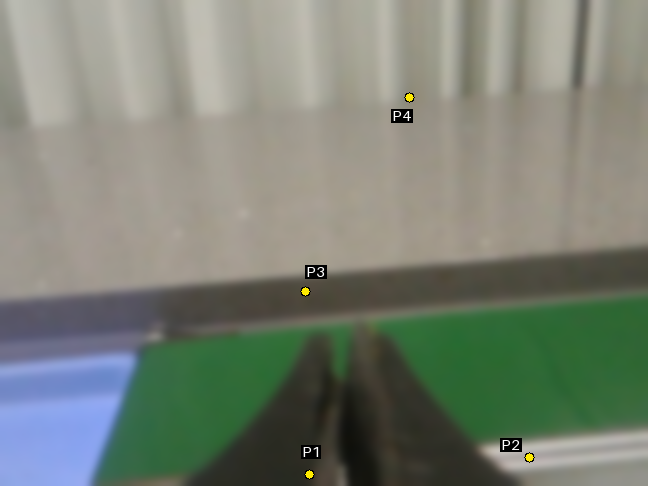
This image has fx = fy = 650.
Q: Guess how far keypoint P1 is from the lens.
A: 7.2 centimetres
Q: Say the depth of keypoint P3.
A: 57.3 centimetres
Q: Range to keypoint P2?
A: 39.9 centimetres
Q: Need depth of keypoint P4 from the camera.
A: 115.7 centimetres
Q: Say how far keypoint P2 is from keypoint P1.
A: 36.6 centimetres
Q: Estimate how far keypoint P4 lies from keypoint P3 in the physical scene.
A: 67.8 centimetres
